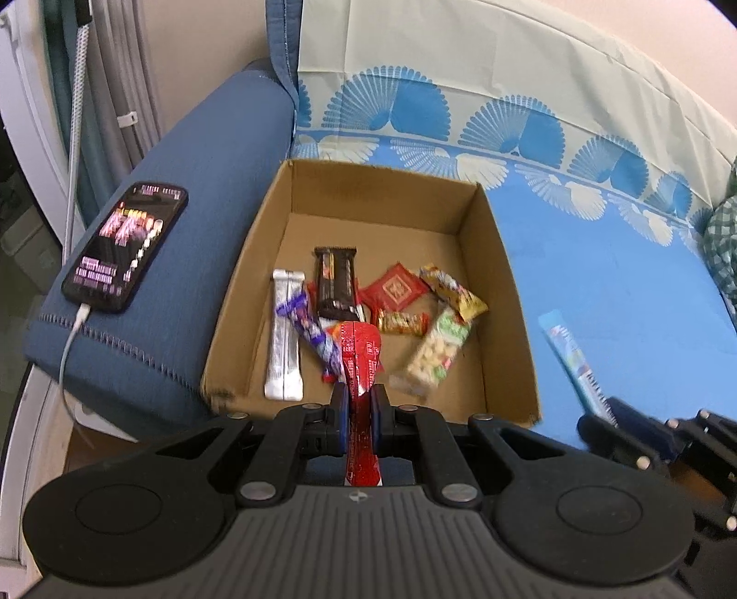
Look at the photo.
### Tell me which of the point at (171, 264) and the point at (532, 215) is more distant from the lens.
the point at (532, 215)

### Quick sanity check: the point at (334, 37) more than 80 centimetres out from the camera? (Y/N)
N

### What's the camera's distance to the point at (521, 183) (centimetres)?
68.7 centimetres

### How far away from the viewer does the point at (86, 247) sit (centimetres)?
24.9 centimetres

